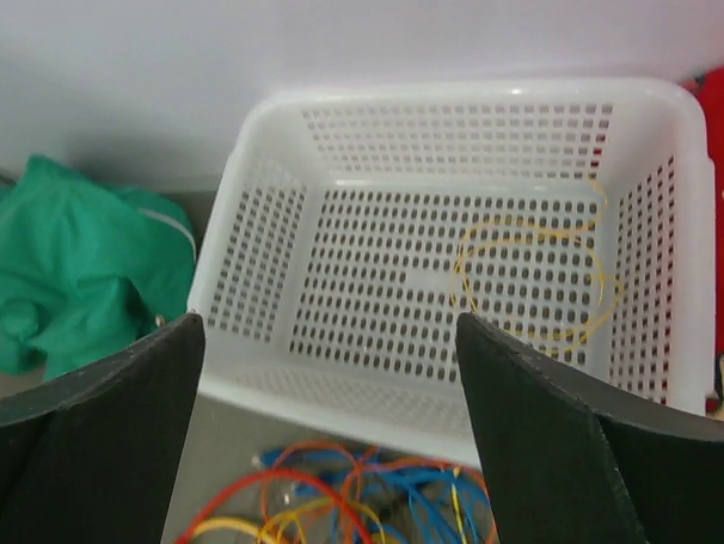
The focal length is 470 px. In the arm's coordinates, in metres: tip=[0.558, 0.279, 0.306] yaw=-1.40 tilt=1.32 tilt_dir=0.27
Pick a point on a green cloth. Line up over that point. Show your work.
Green cloth: at (80, 262)
Going straight down, the gripper lands at: (443, 409)
Offset right in the image ≈ -0.294 m
Offset up in the image ≈ 0.128 m
Image right, in the arm's axes = (cos(yaw), sin(yaw)) = (cos(-1.40), sin(-1.40)) = (0.170, -0.985)
Image up, in the arm's axes = (-sin(yaw), cos(yaw)) = (0.985, 0.170)
Move = offset right × image right + offset up × image up = -0.294 × (0.170, -0.985) + 0.128 × (0.985, 0.170) = (0.076, 0.311) m
Goal = tip + move = (0.558, 0.279) + (0.076, 0.311) = (0.634, 0.590) m
Length of the move = √(0.076² + 0.311²) = 0.320 m
Lined up already (within 0.02 m)? 0.320 ≥ 0.02, so no
